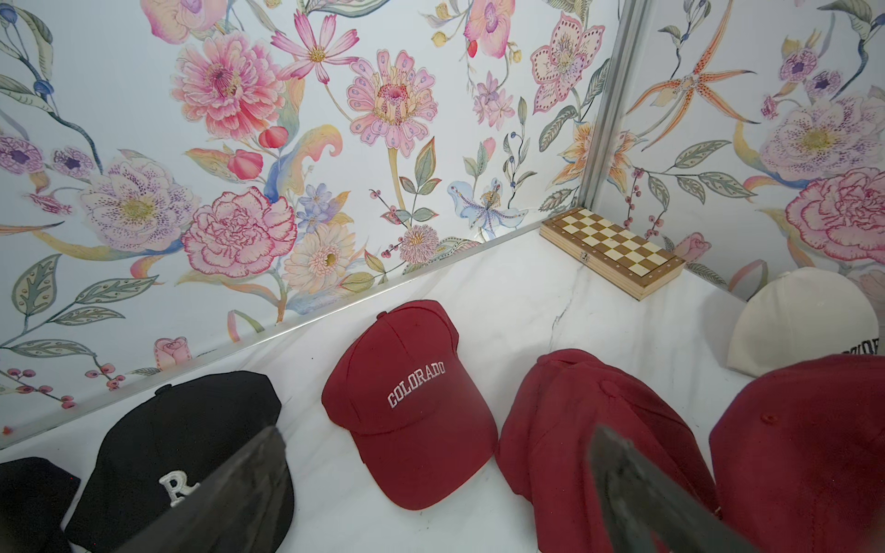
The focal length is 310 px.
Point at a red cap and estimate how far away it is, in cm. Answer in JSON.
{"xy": [401, 392], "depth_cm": 35.8}
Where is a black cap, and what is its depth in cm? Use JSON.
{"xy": [179, 434], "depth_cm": 31.8}
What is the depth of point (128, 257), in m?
0.41
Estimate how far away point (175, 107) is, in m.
0.37
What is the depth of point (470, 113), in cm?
56.0
